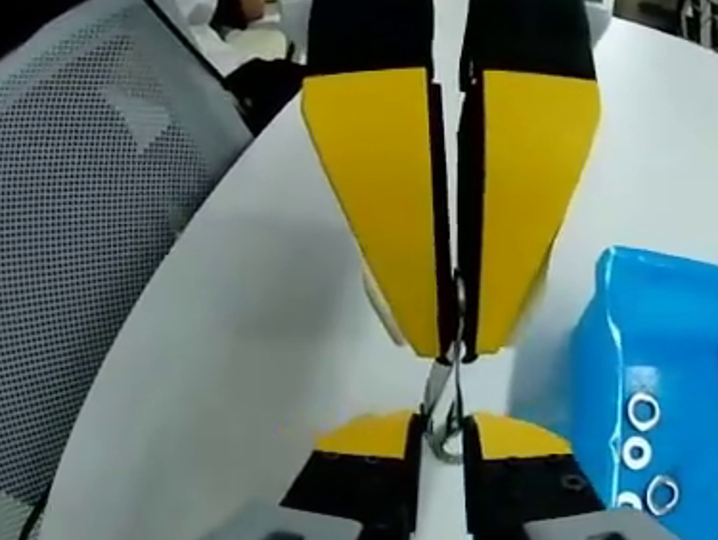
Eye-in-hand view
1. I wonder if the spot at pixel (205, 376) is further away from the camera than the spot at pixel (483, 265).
Yes.
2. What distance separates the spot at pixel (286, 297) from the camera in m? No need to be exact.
Roughly 0.21 m.
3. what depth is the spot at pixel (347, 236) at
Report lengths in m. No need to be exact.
Roughly 0.23 m.
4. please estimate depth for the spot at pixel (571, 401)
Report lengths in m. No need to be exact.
Roughly 0.16 m.
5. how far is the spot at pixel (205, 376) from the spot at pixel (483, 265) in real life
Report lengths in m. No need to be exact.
Roughly 0.17 m.
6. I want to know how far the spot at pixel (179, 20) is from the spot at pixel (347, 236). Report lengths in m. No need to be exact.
Roughly 0.21 m.
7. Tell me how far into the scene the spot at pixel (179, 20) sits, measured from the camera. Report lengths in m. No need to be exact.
Roughly 0.23 m.
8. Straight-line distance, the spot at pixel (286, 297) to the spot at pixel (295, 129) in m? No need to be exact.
Roughly 0.15 m.
